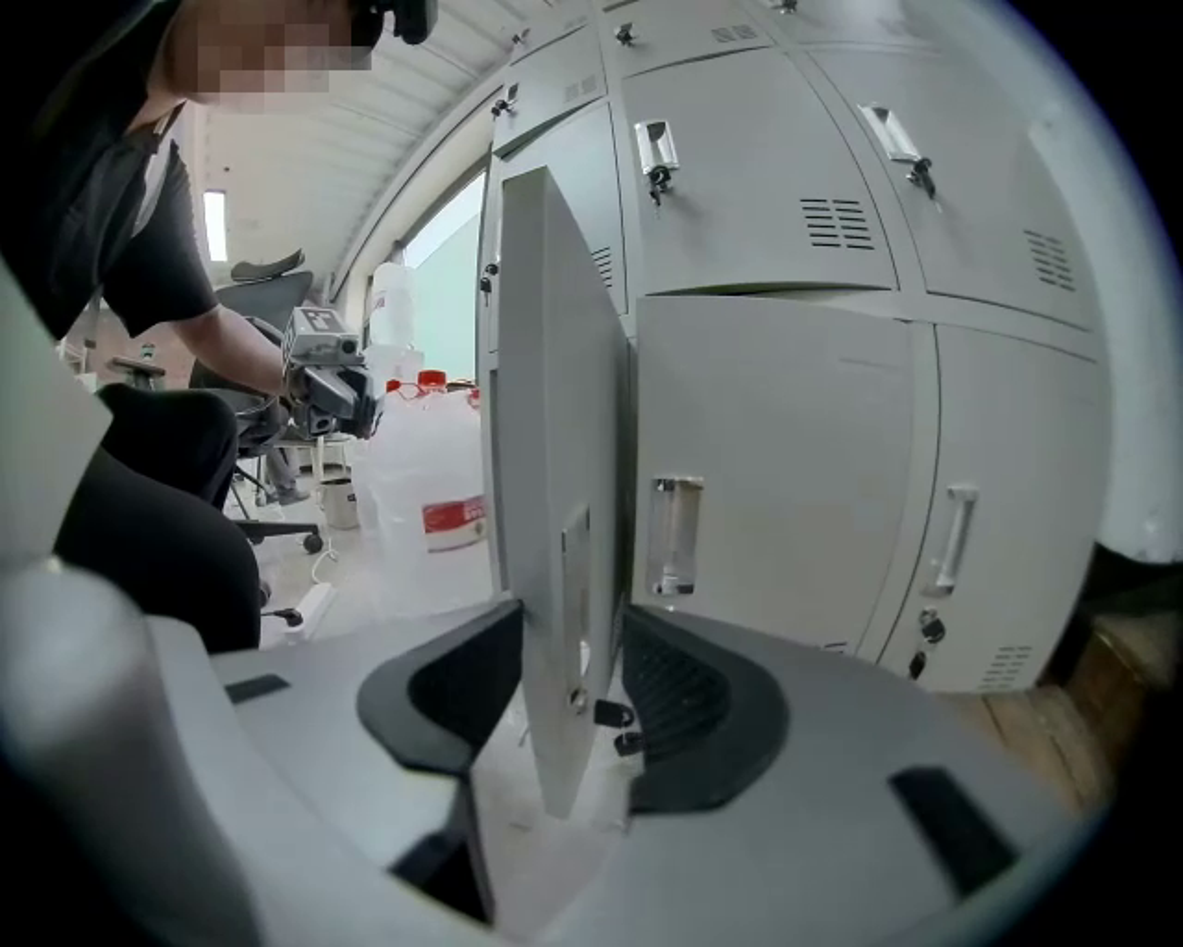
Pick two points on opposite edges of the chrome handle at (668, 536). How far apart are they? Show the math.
Physical size ≈ 3.9 cm
Edge pixels: (649, 535), (695, 538)
Apparent size = √((695 - 649)² + (538 - 535)²) = 46 px
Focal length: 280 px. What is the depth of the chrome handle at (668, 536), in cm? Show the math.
Depth = focal length × physical size / apparent size = 280 × 3.9 / 46 = 23.7 cm
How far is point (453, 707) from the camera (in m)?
0.064
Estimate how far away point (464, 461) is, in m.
0.517
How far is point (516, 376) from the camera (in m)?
0.102
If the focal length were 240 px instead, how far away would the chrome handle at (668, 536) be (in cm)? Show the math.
Depth = focal length × physical size / apparent size = 240 × 3.9 / 46 = 20.3 cm
